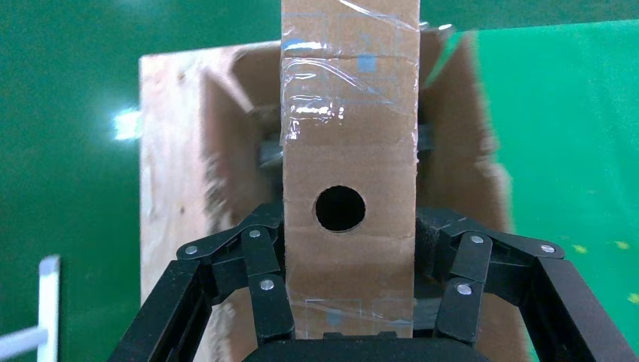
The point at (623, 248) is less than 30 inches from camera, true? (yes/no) Yes.
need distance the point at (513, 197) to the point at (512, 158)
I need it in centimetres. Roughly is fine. 7 centimetres.
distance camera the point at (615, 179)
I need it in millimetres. 537 millimetres.
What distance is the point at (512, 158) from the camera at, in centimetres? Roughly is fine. 55 centimetres.
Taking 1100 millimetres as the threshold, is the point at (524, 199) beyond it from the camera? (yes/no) No.
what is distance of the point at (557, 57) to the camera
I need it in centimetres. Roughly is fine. 56 centimetres.
